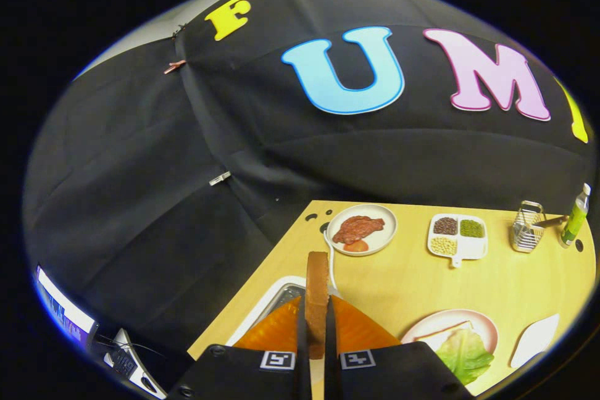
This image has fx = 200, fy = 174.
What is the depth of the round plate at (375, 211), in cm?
59.4
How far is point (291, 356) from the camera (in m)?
0.064
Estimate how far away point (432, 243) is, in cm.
45.6
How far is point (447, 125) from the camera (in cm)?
42.1
